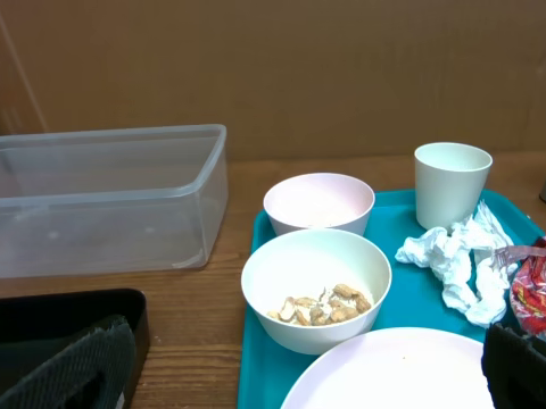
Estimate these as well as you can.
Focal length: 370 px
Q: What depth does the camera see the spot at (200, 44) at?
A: I'd say 54.0cm.
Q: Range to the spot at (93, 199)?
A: It's 33.6cm away.
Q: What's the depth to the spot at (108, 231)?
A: The depth is 36.5cm.
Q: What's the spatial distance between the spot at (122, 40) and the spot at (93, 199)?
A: The distance is about 32.1cm.
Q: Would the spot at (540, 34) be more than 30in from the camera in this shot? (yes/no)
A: no
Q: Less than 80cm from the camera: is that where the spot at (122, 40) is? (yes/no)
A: yes
